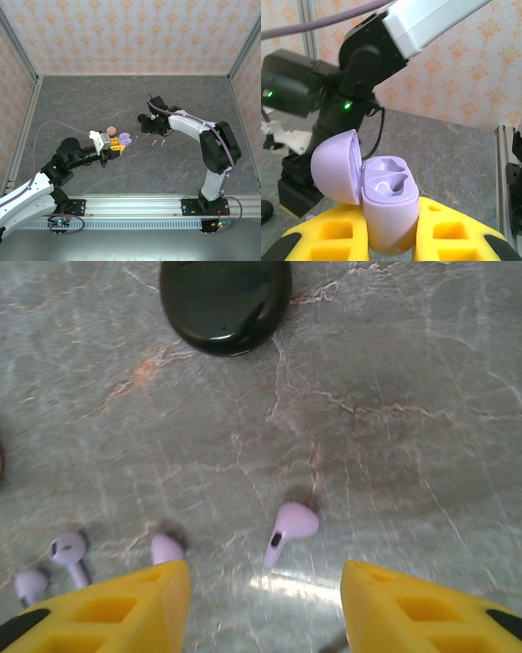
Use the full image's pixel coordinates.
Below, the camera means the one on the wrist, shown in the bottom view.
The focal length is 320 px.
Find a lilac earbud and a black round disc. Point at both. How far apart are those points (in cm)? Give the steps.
Lilac earbud: pixel (292, 526), depth ~ 12.0 cm
Black round disc: pixel (226, 302), depth ~ 10.8 cm
Gap across the image ~ 8.2 cm
Depth gap = 12.0 - 10.8 = 1.2 cm
Distance = sqrt(gap across the image**2 + depth gap**2) = sqrt(8.2**2 + 1.2**2) = 8.3 cm
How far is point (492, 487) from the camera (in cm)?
11.0
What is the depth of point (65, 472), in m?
0.16
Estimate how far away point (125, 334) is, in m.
0.14
